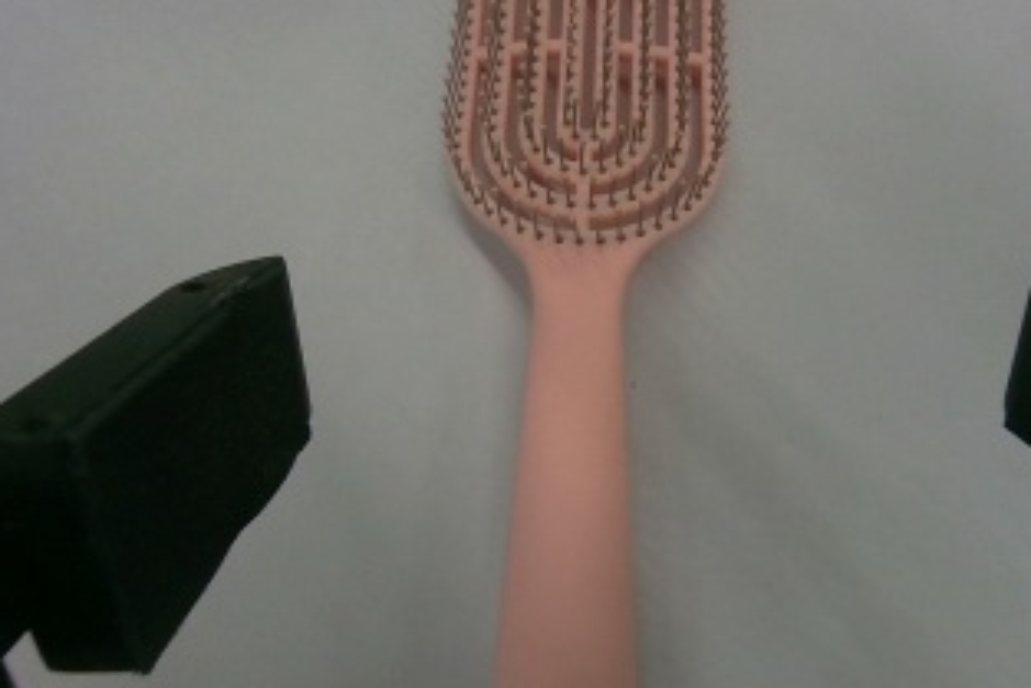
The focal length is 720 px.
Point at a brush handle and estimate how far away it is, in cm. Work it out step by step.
Location: (568, 574)
Edges: (518, 477), (627, 477)
Size in the image = 627 − 518 = 109 px
Real size ≈ 2.3 cm
Distance from the camera = focal length × real size / size in the image = 720 × 2.3 / 109 = 15.2 cm
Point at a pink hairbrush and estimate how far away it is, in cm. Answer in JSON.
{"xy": [587, 87], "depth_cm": 18.5}
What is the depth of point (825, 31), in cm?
20.5
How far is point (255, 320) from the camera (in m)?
0.08
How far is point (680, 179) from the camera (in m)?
0.18
